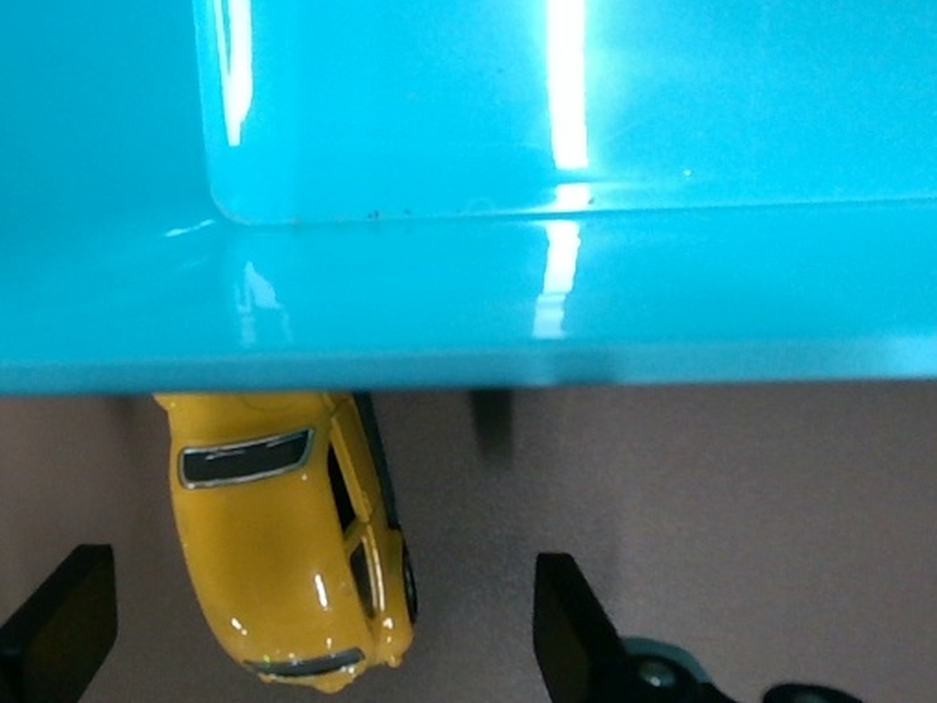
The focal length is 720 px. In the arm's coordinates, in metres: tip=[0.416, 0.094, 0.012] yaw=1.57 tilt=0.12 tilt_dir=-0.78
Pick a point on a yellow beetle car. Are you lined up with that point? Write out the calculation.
Yellow beetle car: at (294, 545)
Where the gripper would land: (326, 591)
Error right in the picture ~ -0.007 m
Error up in the picture ~ 0.012 m
Picture right, in the arm's axes = (cos(yaw), sin(yaw)) = (cos(1.57), sin(1.57)) = (0.001, 1.000)
Picture up, in the arm's axes = (-sin(yaw), cos(yaw)) = (-1.000, 0.001)
Move = error right * picture right + error up * picture up = -0.007 * (0.001, 1.000) + 0.012 * (-1.000, 0.001) = (-0.012, -0.007) m
Goal = tip + move = (0.416, 0.094) + (-0.012, -0.007) = (0.404, 0.087) m
Distance to move = sqrt((-0.012)**2 + (-0.007)**2) = 0.014 m
Lined up (within 0.02 m)? 0.014 < 0.02, so yes
